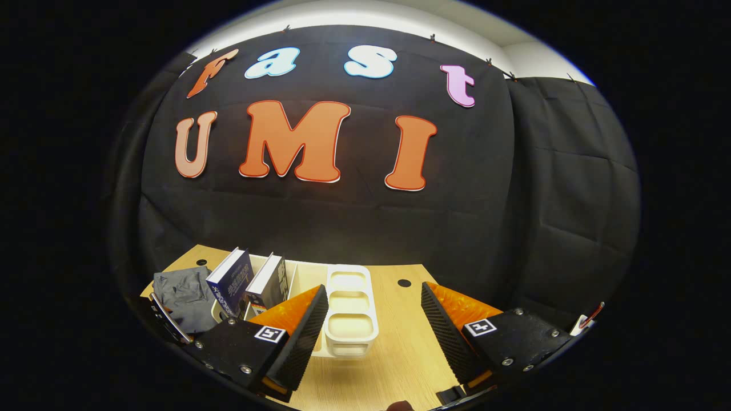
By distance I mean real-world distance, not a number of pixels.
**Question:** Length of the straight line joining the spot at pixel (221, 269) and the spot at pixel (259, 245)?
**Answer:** About 455 mm.

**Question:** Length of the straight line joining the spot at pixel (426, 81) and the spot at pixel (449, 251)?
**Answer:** About 880 mm.

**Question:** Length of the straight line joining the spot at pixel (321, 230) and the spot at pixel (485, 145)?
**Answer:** About 833 mm.

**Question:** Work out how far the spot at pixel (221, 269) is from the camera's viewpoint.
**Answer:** Somewhere near 256 mm.

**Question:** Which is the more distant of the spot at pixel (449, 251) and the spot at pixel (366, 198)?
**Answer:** The spot at pixel (449, 251), it's more distant.

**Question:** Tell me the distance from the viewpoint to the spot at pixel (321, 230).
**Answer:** 692 mm or so.

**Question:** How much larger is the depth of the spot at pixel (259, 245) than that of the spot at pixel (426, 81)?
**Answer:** It's 146 mm farther away.

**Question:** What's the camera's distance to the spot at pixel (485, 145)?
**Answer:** 655 mm or so.

